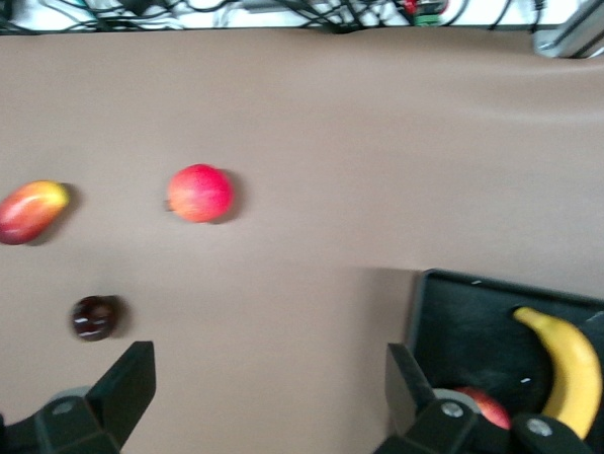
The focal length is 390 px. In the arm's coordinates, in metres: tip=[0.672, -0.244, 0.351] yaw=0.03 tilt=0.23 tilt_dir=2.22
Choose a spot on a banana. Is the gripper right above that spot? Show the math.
Banana: at (576, 395)
Going straight down, the gripper lands at: (324, 288)
Gap right in the picture ≈ 0.278 m
Gap up in the picture ≈ -0.114 m
Picture right, in the arm's axes = (cos(yaw), sin(yaw)) = (cos(0.03), sin(0.03)) = (1.000, 0.030)
Picture up, in the arm's axes = (-sin(yaw), cos(yaw)) = (-0.030, 1.000)
Move = gap right × picture right + gap up × picture up = 0.278 × (1.000, 0.030) + (-0.114) × (-0.030, 1.000) = (0.281, -0.106) m
Goal = tip + move = (0.672, -0.244) + (0.281, -0.106) = (0.953, -0.350) m
Length of the move = √(0.281² + (-0.106)²) = 0.300 m
Lined up (within 0.02 m)? 0.300 ≥ 0.02, so no
